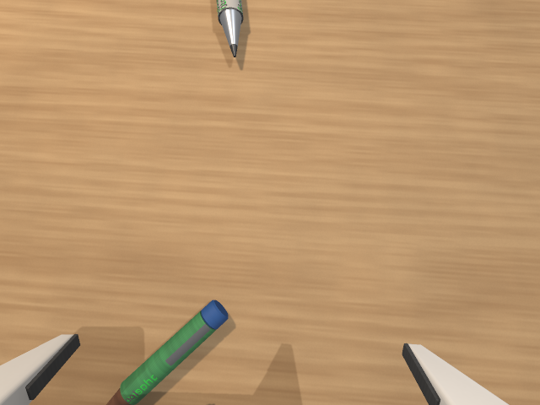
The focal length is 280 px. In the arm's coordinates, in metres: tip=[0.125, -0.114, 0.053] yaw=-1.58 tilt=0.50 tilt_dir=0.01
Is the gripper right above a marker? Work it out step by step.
Marker: at (170, 354)
Where the gripper would land: (255, 305)
Error right in the picture ≈ -0.045 m
Error up in the picture ≈ -0.024 m
Picture right, in the arm's axes = (cos(yaw), sin(yaw)) = (cos(-1.58), sin(-1.58)) = (-0.009, -1.000)
Picture up, in the arm's axes = (-sin(yaw), cos(yaw)) = (1.000, -0.009)
Move = error right × picture right + error up × picture up = -0.045 × (-0.009, -1.000) + (-0.024) × (1.000, -0.009) = (-0.024, 0.045) m
Target = tip + move = (0.125, -0.114) + (-0.024, 0.045) = (0.101, -0.069) m
Length of the move = √((-0.024)² + 0.045²) = 0.051 m
Lined up (within 0.02 m)? 0.051 ≥ 0.02, so no
